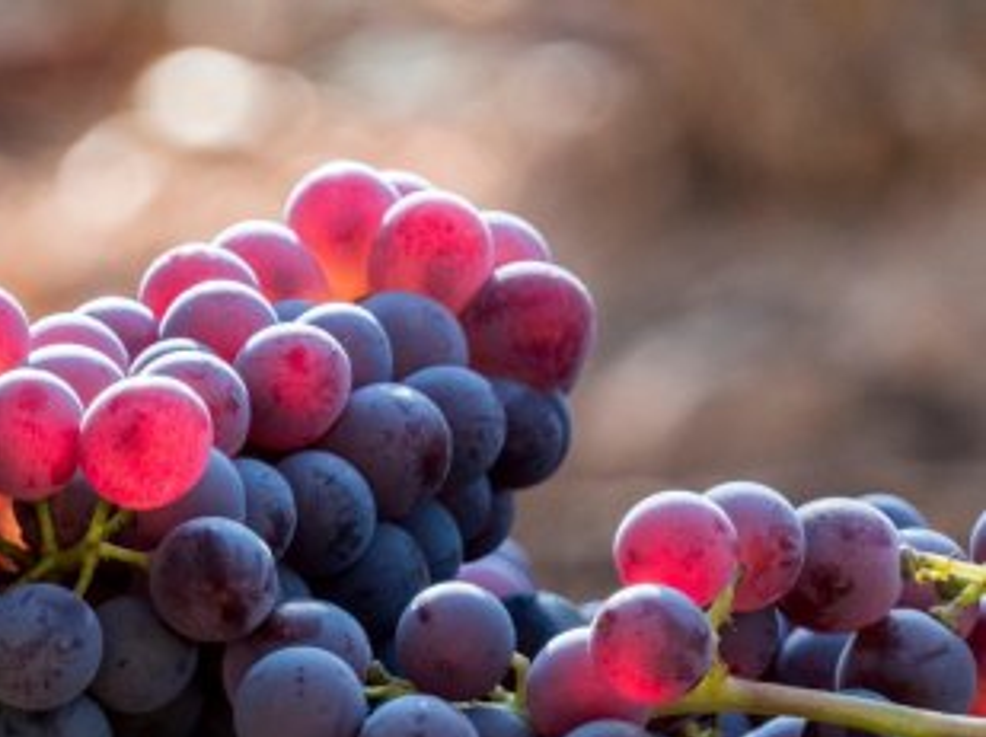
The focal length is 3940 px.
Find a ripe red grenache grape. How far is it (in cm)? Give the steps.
Pixel: (339, 221)
Endpoints: (336, 164), (346, 298)
Apparent size = √((346 − 336)² + (298 − 164)²) = 134 px
Physical size ≈ 1.6 cm
Depth = focal length × physical size / apparent size = 3940 × 1.6 / 134 = 47.0 cm
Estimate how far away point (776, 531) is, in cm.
41.0
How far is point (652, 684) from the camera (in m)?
0.391
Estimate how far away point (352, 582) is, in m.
0.428
